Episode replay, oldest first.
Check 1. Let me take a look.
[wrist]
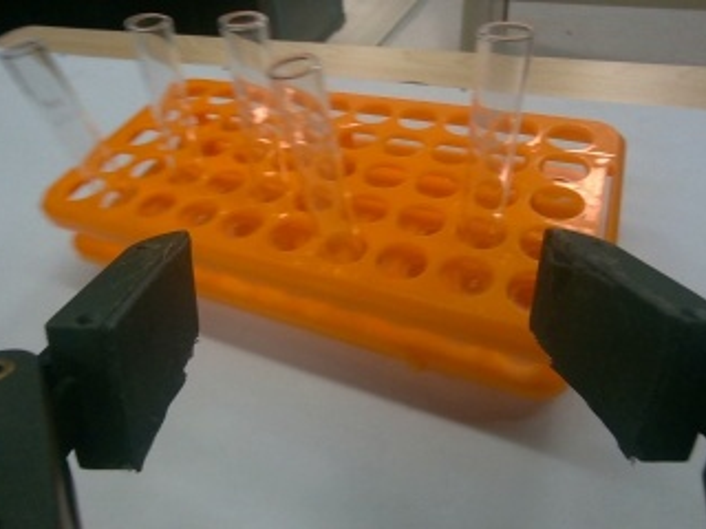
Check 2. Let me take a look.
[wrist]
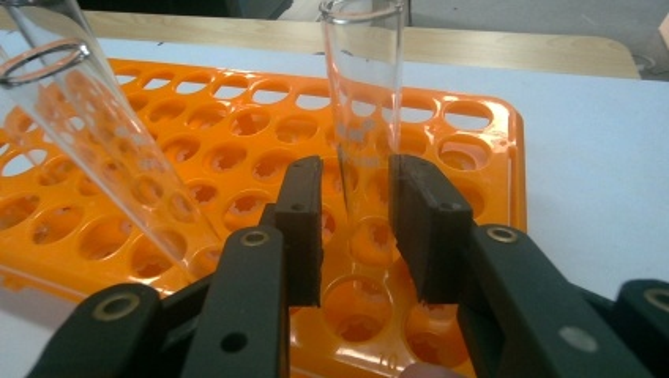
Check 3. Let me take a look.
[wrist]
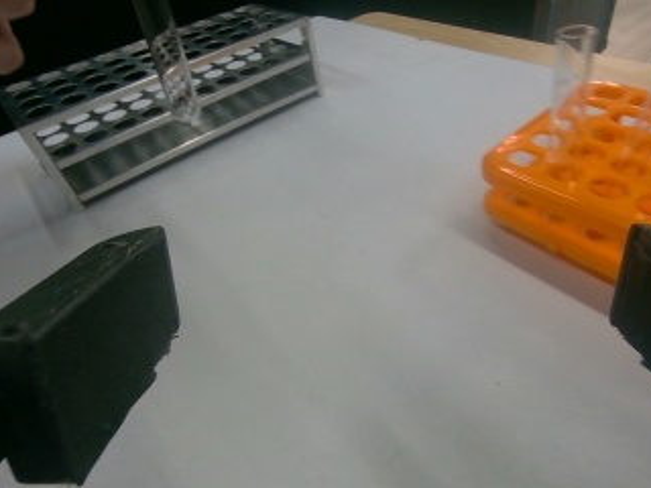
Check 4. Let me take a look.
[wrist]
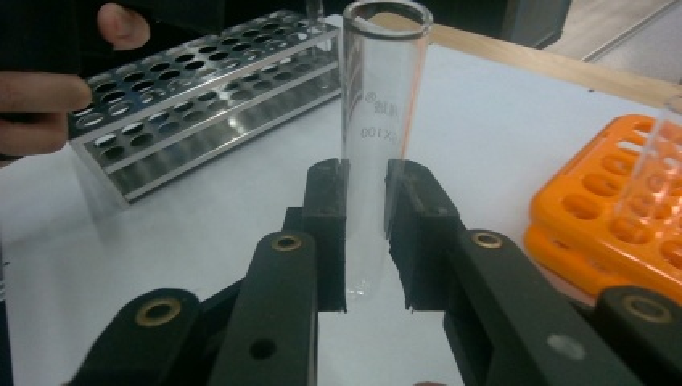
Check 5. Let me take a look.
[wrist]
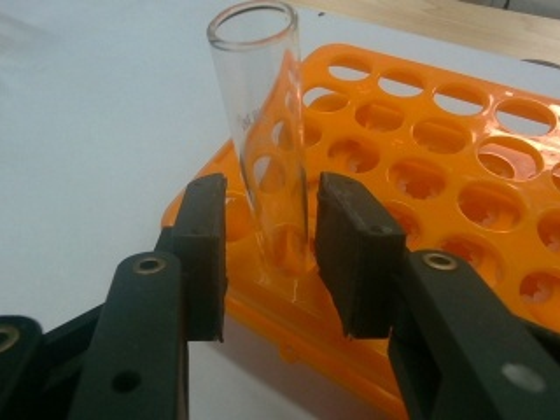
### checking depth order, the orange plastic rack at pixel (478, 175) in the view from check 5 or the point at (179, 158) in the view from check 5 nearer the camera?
That's the orange plastic rack at pixel (478, 175) in the view from check 5.

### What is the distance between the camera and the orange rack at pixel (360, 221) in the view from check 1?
19.2 centimeters.

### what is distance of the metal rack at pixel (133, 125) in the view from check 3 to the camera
That's 35.6 centimeters.

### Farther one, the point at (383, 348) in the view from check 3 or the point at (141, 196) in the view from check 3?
I'd go with the point at (141, 196) in the view from check 3.

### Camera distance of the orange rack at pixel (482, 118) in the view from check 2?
Roughly 14.9 centimeters from the viewpoint.

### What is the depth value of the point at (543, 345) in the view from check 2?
Depth: 4.5 centimeters.

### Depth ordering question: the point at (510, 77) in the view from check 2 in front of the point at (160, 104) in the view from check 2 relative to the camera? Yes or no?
No.

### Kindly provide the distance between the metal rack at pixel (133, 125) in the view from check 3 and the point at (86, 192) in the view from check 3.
That's roughly 6.3 centimeters.

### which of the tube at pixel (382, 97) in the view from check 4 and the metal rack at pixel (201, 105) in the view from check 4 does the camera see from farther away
The metal rack sits farther back.

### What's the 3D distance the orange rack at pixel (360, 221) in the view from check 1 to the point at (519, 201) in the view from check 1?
~6.2 centimeters

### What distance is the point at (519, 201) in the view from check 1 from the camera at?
Its depth is about 18.9 centimeters.

